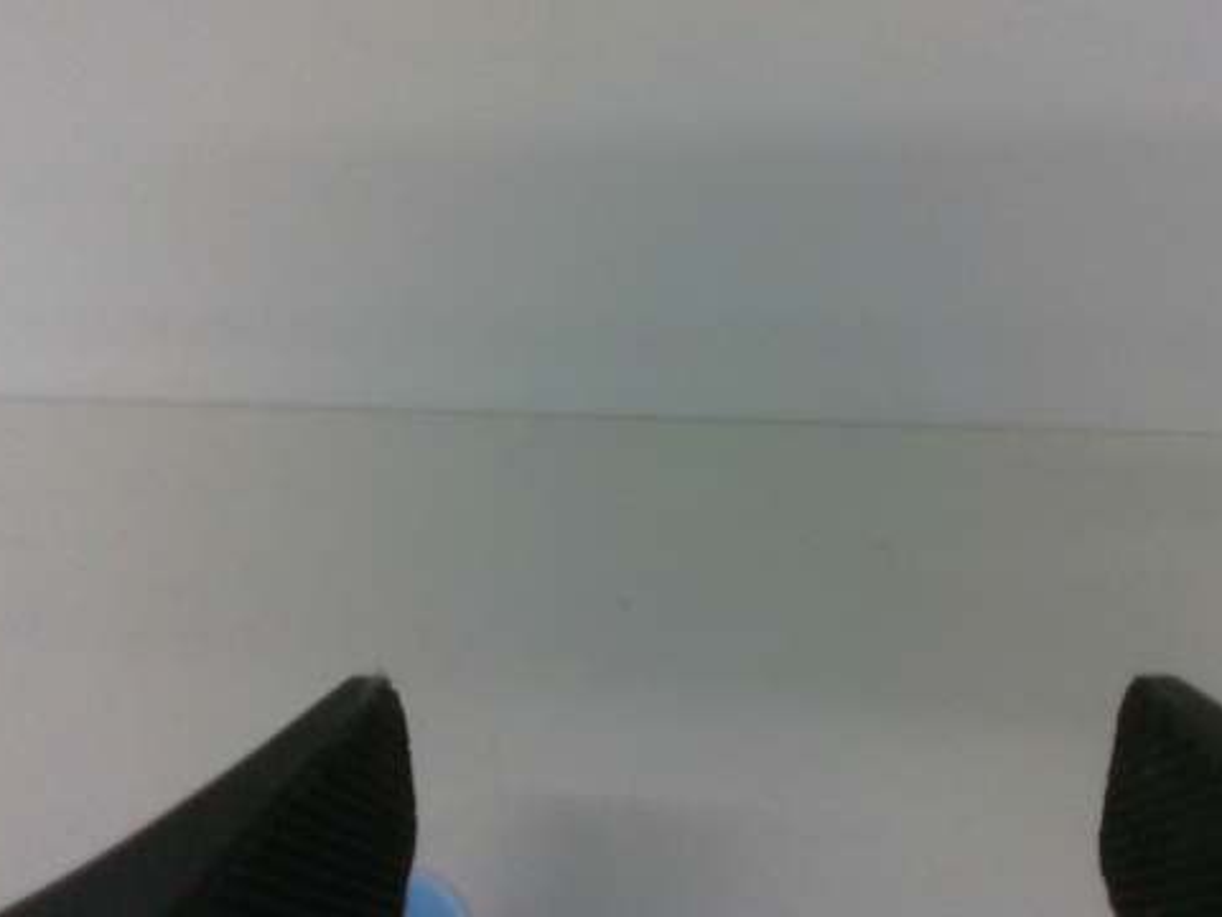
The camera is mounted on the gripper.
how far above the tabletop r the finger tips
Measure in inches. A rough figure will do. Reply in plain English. The tips are 12 inches up.
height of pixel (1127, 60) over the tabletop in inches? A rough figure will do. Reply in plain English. Its height is 8 inches.
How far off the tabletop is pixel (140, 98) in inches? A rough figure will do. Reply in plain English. Its height is 8 inches.
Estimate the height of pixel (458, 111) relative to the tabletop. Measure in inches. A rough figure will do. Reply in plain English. Its height is 8 inches.
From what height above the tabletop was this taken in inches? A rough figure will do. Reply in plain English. It's 16 inches up.
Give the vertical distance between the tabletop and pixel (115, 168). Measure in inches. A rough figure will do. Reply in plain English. It's 6 inches up.
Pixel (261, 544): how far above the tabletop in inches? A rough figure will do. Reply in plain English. Its height is 0 inches.
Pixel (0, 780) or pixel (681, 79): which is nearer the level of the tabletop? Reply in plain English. It's pixel (0, 780).
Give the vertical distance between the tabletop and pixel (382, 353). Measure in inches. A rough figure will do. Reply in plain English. Its height is 2 inches.
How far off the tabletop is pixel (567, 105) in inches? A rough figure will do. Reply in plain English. It's 8 inches up.
